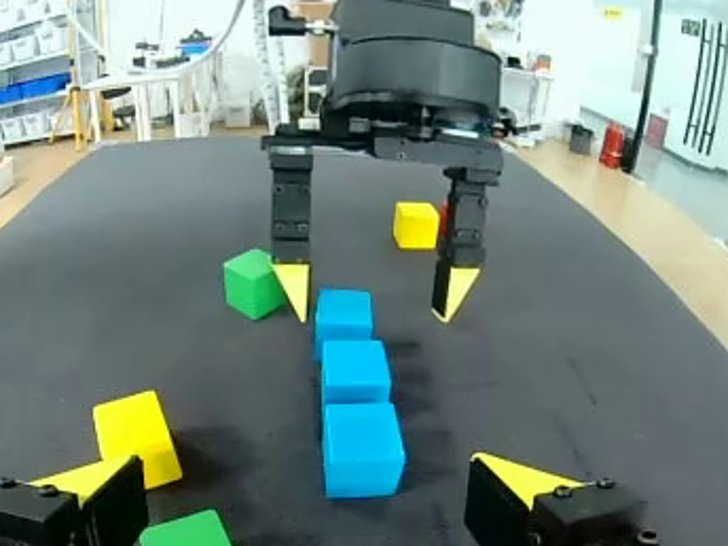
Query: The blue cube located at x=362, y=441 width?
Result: About 3.1 centimeters
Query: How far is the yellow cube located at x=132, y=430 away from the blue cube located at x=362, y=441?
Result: About 9.3 centimeters
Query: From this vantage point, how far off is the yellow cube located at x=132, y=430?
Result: About 16.5 centimeters
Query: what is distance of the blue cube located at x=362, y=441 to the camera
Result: About 17.1 centimeters
